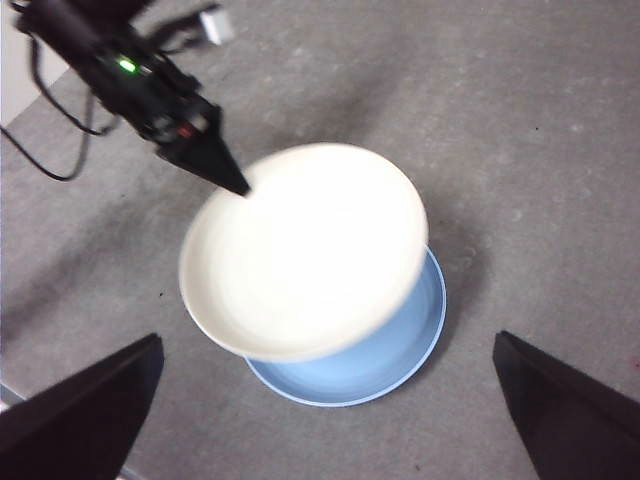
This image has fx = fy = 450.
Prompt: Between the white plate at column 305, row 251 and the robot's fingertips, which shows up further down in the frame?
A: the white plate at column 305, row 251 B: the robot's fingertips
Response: B

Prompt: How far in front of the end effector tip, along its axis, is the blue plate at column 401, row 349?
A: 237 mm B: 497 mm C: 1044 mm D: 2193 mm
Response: A

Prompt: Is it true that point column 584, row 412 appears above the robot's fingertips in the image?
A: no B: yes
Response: A

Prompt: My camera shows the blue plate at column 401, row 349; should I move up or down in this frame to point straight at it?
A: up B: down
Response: B

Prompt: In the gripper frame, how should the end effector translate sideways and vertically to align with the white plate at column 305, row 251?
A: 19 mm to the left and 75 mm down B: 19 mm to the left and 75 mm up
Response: A

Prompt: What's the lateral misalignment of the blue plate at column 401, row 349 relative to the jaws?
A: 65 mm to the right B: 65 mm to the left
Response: A

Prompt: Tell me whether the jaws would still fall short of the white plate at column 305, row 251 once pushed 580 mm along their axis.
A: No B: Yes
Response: A

